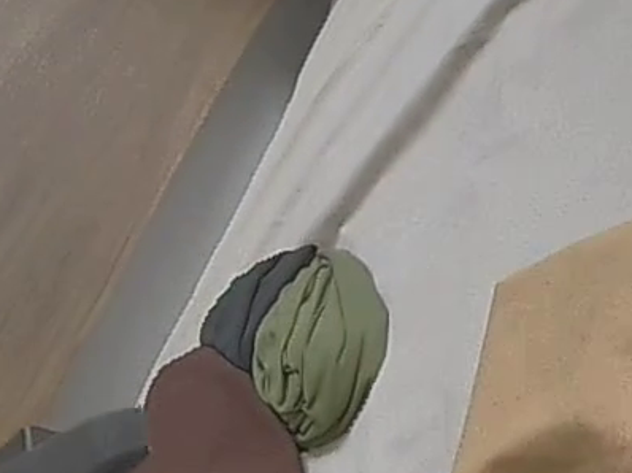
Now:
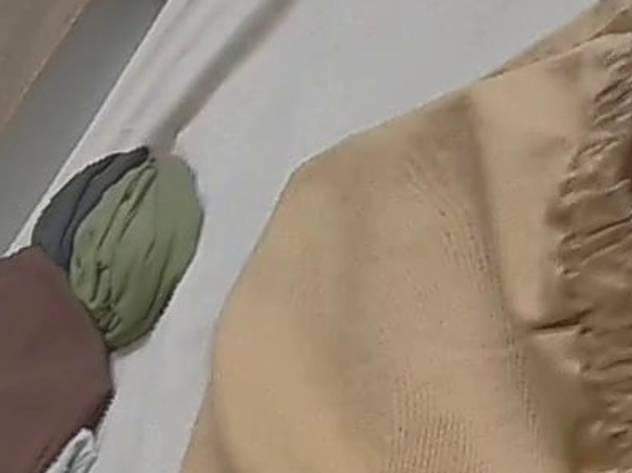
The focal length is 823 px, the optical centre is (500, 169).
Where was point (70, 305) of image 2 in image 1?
[256, 408]
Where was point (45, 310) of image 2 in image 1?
[228, 413]
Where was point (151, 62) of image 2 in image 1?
[292, 154]
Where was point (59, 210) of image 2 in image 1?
[231, 311]
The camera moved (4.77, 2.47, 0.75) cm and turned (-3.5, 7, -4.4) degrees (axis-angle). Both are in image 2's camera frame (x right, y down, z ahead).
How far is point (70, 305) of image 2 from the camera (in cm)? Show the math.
In image 1: (256, 408)
Lens distortion: too large to triangulate
Estimated depth ≈ 50.8 cm
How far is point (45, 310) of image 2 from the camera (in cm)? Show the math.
In image 1: (228, 413)
Lens distortion: too large to triangulate
Estimated depth ≈ 51.4 cm
